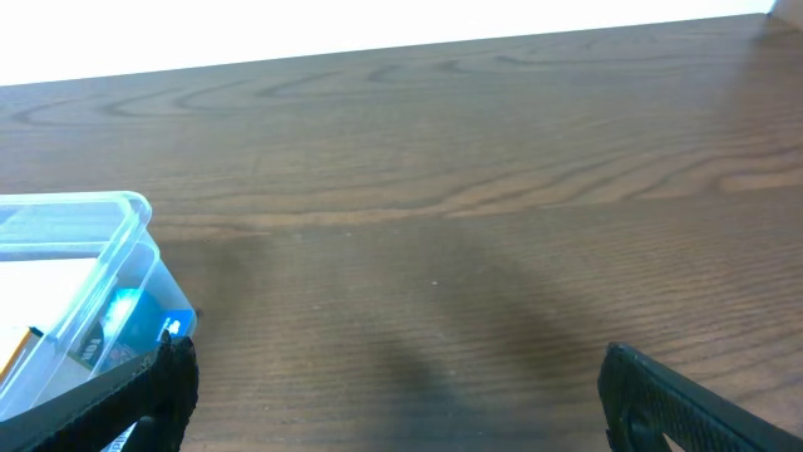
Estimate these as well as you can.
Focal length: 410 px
Q: How long is a straight line from the fingertips to the container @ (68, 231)?
A: The container is 0.23 metres away.
